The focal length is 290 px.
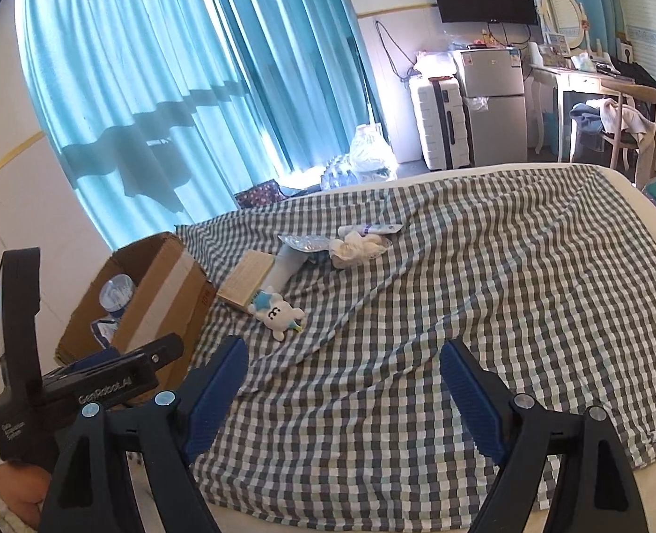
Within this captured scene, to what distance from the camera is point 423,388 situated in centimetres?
27.4

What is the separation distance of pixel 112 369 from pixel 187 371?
31.9 centimetres

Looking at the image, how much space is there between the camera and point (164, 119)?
1.10 metres

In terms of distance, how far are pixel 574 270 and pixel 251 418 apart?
46.2 cm

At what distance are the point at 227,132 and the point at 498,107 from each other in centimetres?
170.2

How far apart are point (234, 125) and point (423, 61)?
1291 millimetres

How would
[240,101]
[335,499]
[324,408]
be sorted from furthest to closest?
[240,101] > [324,408] > [335,499]

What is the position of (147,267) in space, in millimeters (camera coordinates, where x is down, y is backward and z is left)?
(3, -492, 358)

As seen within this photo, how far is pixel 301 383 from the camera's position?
13.00 inches

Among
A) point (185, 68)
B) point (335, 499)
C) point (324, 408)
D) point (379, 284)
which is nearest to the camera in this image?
point (335, 499)

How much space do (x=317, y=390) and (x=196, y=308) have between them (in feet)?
0.87

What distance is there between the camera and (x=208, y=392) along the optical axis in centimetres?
8.1

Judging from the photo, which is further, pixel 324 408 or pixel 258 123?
pixel 258 123

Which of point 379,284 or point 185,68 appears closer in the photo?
point 379,284

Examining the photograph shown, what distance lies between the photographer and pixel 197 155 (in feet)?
4.38

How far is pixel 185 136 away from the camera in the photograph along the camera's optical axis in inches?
49.37

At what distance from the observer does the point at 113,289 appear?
1.080 ft

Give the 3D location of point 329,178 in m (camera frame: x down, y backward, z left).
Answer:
(-0.548, -1.741, -0.008)

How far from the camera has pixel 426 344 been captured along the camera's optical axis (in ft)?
0.97

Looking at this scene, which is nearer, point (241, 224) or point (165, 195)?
point (241, 224)

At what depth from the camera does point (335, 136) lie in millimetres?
2075

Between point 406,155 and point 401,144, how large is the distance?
0.09 metres

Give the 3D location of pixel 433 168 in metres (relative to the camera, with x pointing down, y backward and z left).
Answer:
(-0.615, -1.649, -0.653)
